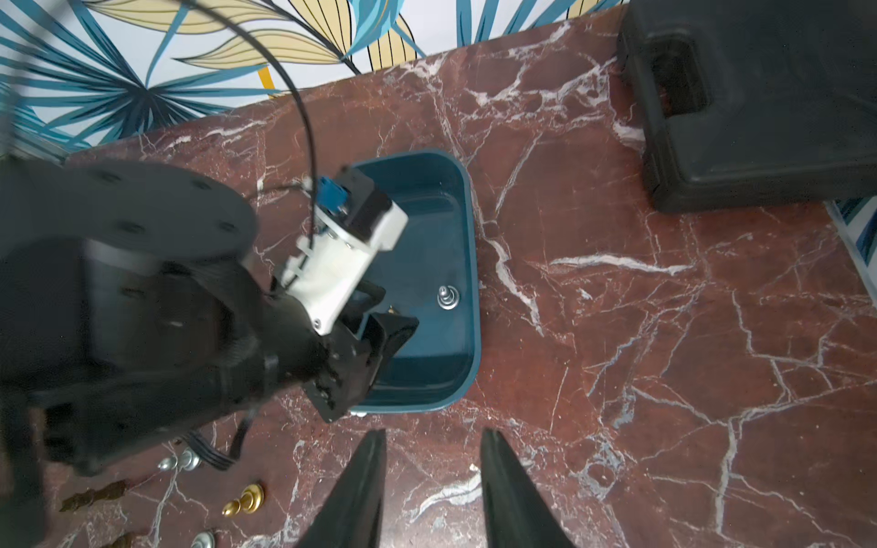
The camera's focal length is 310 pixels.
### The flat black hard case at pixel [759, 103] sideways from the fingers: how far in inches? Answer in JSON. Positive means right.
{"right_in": 11.2}

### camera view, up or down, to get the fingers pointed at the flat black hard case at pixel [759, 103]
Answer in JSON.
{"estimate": "up"}

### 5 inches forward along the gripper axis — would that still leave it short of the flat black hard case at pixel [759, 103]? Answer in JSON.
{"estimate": true}

